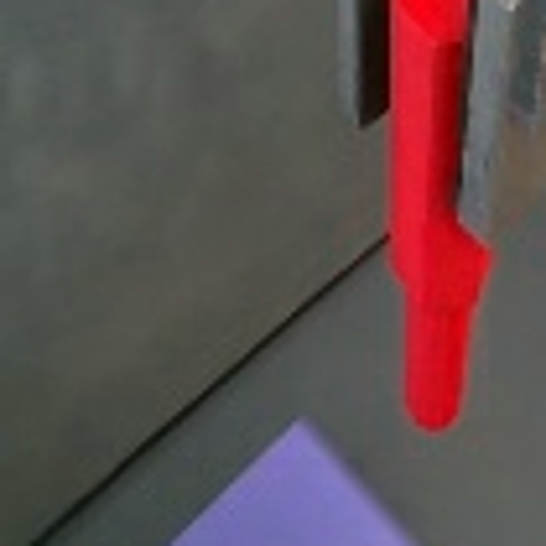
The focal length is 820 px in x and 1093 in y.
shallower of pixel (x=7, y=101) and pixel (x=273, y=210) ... Pixel (x=7, y=101)
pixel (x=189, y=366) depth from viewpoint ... 19.7 in
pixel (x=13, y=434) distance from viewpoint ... 17.7 in
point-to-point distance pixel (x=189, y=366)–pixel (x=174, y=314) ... 1.0 in
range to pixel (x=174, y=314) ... 19.5 in
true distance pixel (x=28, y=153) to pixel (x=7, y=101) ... 0.9 in
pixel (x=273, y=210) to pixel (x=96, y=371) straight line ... 5.3 in
